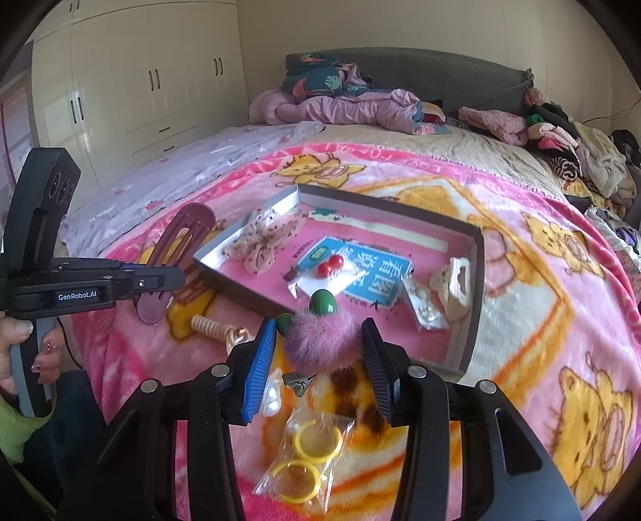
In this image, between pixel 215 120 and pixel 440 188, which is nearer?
pixel 440 188

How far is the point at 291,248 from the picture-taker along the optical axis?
320mm

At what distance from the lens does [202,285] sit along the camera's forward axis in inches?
11.15

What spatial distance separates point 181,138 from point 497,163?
2.498 metres

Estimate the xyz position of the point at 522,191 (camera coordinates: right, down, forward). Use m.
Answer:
(0.563, -0.199, 0.482)

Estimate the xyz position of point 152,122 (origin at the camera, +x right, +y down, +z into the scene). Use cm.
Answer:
(-148.3, -126.7, 156.7)

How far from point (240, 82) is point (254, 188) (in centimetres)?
268.6

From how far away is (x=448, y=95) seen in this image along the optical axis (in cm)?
131.2

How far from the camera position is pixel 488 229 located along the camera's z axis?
342 mm

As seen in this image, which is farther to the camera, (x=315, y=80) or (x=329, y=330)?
(x=315, y=80)

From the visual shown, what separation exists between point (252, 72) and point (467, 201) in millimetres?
2870

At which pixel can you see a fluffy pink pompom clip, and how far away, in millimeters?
(324, 341), 102 millimeters

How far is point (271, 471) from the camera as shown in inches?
5.05

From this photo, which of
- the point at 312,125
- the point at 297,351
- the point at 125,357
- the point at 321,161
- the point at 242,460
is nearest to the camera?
the point at 297,351

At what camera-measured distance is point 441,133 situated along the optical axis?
3.419 ft

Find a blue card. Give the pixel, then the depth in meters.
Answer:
(376,273), 0.276 meters

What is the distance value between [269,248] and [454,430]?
27.2cm

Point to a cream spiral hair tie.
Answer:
[208,327]

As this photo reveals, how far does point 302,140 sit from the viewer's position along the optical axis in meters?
0.925

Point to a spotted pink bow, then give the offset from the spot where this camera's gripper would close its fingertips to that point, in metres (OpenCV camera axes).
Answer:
(264, 240), offset (-0.069, -0.066, 0.175)

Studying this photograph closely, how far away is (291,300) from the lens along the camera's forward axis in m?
0.253
